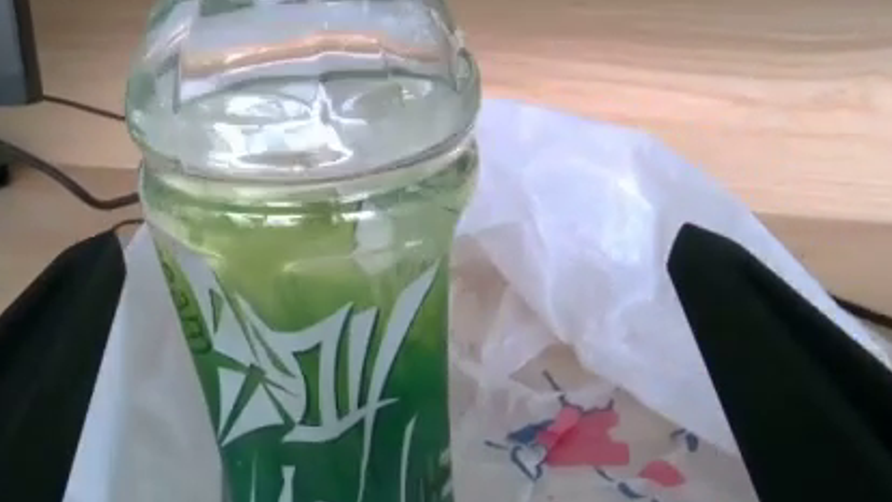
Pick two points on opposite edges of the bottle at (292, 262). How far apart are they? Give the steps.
True size ~ 5.9 cm
Opposite edges: (160, 262), (449, 262)
Size in pixels = 449 - 160 = 289 px
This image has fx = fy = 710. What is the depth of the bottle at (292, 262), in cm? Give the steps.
Distance from the camera = focal length * true size / size in pixels = 710 * 5.9 / 289 = 14.5 cm
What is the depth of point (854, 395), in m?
0.09
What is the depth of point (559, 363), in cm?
32.3
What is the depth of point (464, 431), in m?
0.30
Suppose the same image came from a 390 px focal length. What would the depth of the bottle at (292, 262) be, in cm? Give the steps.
Distance from the camera = focal length * true size / size in pixels = 390 * 5.9 / 289 = 8.0 cm
